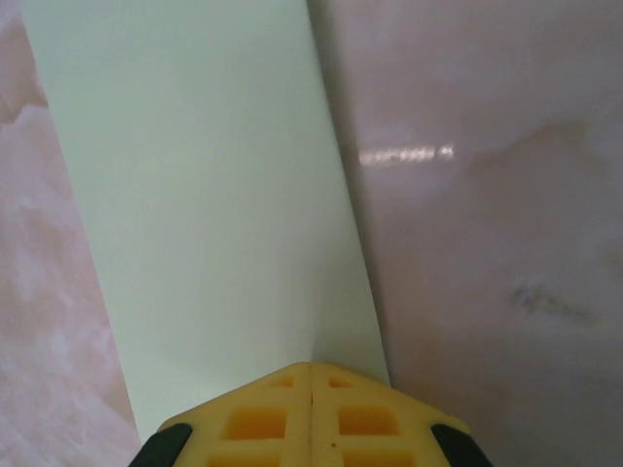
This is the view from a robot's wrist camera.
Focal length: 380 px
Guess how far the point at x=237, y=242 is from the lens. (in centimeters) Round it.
~9 cm
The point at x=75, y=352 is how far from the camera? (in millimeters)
~142 mm
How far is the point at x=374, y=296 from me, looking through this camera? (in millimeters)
~82 mm
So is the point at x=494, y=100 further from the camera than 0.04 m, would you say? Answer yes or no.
yes
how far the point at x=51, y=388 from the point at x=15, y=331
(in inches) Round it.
~1 in
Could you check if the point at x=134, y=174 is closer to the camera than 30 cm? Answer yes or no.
yes
